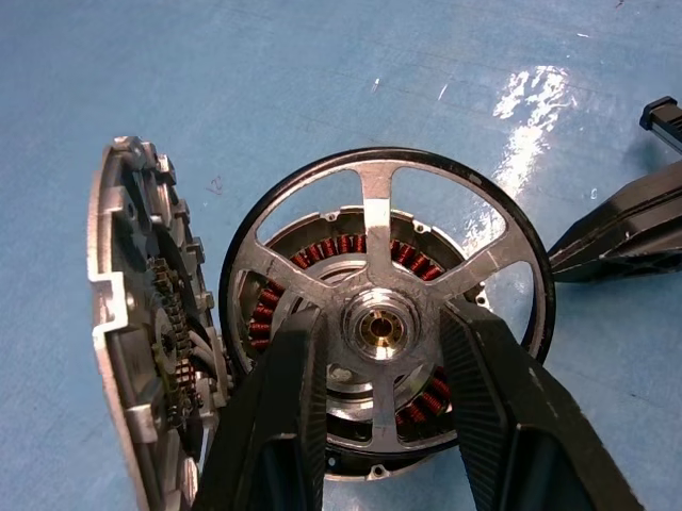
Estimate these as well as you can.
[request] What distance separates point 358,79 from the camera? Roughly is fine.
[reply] 24cm or so.
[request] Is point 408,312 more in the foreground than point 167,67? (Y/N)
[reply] Y.
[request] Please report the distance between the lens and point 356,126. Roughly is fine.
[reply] That's 22cm.
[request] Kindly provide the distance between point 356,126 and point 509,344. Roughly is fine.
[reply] I'd say 17cm.
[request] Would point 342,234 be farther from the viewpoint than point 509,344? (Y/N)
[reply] Y.
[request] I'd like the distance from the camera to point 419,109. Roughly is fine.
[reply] The depth is 22cm.
